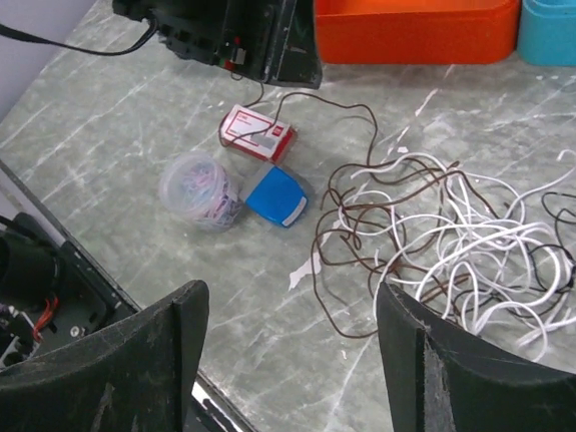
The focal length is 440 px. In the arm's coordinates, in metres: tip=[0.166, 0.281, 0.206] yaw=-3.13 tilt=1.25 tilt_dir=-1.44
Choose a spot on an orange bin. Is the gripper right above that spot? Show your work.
Orange bin: at (417, 32)
Spot straight below the gripper: (391, 352)
Offset right in the picture ≈ 0.046 m
Offset up in the picture ≈ 0.248 m
Picture right, in the arm's axes = (cos(yaw), sin(yaw)) = (cos(-3.13), sin(-3.13)) = (-1.000, -0.012)
Picture up, in the arm's axes = (-sin(yaw), cos(yaw)) = (0.012, -1.000)
Move = offset right * picture right + offset up * picture up = 0.046 * (-1.000, -0.012) + 0.248 * (0.012, -1.000) = (-0.043, -0.249) m
Target = tip + move = (0.166, 0.281) + (-0.043, -0.249) = (0.123, 0.032) m
Length of the move = sqrt((-0.043)^2 + (-0.249)^2) = 0.253 m
Lined up (within 0.02 m)? 0.253 >= 0.02, so no
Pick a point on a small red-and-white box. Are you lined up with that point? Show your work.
Small red-and-white box: at (257, 135)
Spot straight below the gripper: (391, 352)
Offset right in the picture ≈ -0.108 m
Offset up in the picture ≈ 0.197 m
Picture right, in the arm's axes = (cos(yaw), sin(yaw)) = (cos(-3.13), sin(-3.13)) = (-1.000, -0.012)
Picture up, in the arm's axes = (-sin(yaw), cos(yaw)) = (0.012, -1.000)
Move = offset right * picture right + offset up * picture up = -0.108 * (-1.000, -0.012) + 0.197 * (0.012, -1.000) = (0.110, -0.196) m
Target = tip + move = (0.166, 0.281) + (0.110, -0.196) = (0.276, 0.085) m
Length of the move = sqrt(0.110^2 + (-0.196)^2) = 0.225 m
Lined up (within 0.02 m)? 0.225 >= 0.02, so no
